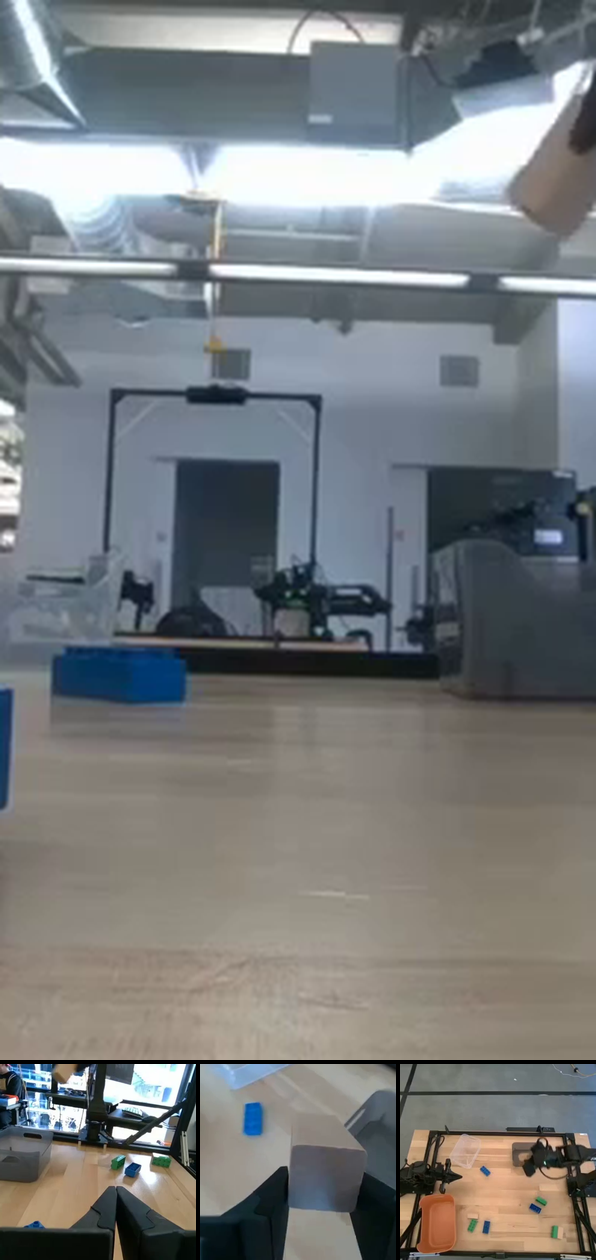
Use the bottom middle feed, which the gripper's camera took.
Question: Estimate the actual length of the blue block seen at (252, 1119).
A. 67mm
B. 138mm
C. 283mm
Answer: A. 67mm

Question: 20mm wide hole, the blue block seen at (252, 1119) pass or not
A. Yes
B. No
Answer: B. No

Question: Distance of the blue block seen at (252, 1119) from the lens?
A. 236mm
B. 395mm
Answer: B. 395mm

